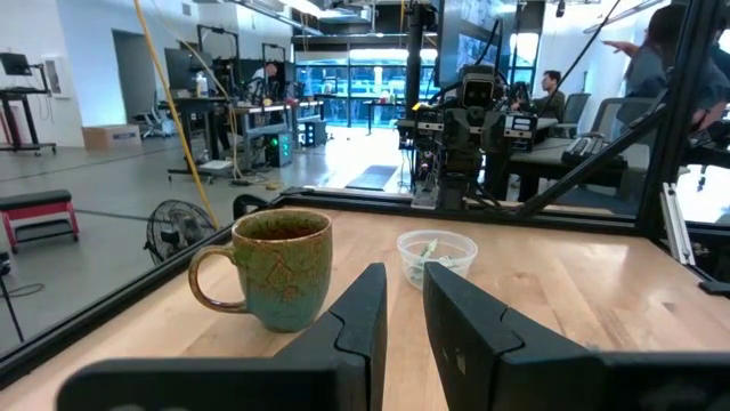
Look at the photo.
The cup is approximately 0.113 m in width.
